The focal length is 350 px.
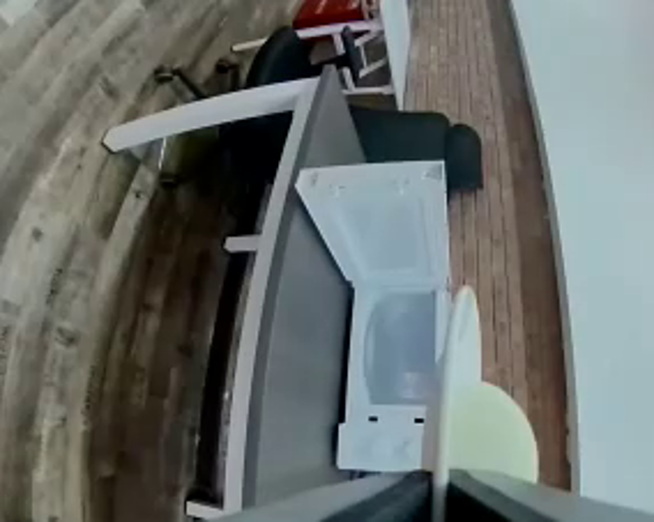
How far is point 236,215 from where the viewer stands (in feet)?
5.693

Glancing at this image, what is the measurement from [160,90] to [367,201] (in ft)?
3.678

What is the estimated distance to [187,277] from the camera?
1.425 m

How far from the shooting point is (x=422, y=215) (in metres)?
0.600

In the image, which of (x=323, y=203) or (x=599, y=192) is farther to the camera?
(x=599, y=192)

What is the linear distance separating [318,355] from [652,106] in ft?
6.504

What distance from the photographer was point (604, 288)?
3.138 feet

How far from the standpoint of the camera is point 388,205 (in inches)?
23.51

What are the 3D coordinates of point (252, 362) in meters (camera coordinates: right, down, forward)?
(-0.115, 0.147, 0.518)

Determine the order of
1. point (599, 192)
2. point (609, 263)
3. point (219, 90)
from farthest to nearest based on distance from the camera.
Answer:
point (219, 90) → point (599, 192) → point (609, 263)

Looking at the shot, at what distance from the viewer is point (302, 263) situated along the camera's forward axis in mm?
654

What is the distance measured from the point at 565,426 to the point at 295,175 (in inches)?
45.44

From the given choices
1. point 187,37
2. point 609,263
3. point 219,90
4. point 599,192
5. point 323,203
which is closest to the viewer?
point 323,203

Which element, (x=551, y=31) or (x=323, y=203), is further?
(x=551, y=31)

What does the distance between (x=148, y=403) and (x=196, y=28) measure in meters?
1.486

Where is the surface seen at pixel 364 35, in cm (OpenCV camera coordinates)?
(12.3, -107.4, 154.9)

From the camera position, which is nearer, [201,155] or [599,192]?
[599,192]

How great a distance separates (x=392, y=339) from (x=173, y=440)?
975 mm

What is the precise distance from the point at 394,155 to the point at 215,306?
100.8 cm

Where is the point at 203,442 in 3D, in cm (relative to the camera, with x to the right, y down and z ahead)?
(-53.5, 71.2, 133.7)

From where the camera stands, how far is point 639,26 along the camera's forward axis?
1.516 m

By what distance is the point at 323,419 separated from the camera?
68.6 cm

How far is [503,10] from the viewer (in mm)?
2089
